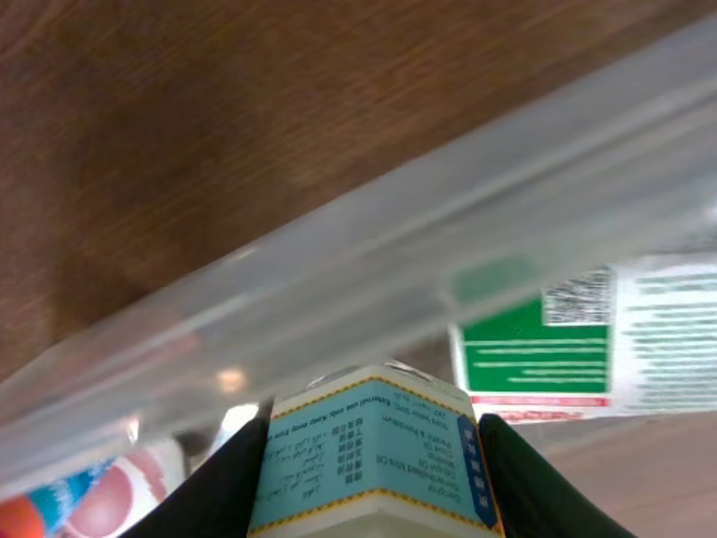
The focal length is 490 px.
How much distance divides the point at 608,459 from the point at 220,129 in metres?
0.170

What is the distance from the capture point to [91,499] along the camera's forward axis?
0.146 metres

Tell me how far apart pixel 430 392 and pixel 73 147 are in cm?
13.0

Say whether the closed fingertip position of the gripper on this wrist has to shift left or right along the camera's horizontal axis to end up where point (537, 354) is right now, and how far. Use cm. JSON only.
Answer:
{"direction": "right", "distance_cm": 3.9}

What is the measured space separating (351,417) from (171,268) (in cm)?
10.4

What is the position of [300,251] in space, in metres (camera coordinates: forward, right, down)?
(0.151, -0.018, -0.005)

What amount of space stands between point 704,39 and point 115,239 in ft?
0.571

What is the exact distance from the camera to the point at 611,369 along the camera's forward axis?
0.110 meters

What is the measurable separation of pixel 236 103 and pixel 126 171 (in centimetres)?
4.2

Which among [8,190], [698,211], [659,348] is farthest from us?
[8,190]

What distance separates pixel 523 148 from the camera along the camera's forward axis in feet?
0.423

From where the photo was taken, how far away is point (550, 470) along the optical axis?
69mm

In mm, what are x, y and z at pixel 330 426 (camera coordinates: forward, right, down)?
(80, -4, 26)

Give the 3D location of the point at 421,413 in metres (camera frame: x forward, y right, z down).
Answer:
(0.082, 0.011, 0.024)

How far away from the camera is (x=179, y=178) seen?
5.78 inches

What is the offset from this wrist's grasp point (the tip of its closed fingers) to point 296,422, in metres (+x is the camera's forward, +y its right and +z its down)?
(-0.011, -0.014, -0.007)

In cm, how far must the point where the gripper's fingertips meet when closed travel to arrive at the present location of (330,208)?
7.2

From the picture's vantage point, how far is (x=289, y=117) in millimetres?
135

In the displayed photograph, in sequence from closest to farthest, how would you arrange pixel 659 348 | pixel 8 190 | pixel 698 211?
1. pixel 659 348
2. pixel 698 211
3. pixel 8 190

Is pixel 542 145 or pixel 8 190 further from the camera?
pixel 8 190

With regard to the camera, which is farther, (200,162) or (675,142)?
(200,162)

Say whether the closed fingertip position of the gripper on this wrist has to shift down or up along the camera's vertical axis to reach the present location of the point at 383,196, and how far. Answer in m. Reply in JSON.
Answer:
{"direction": "up", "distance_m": 0.055}

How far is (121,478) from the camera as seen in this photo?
0.508ft

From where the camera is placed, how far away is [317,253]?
0.151 meters

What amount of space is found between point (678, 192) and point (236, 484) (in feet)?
0.427

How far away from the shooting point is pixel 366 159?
0.448 feet

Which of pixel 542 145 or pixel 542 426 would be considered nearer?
pixel 542 145
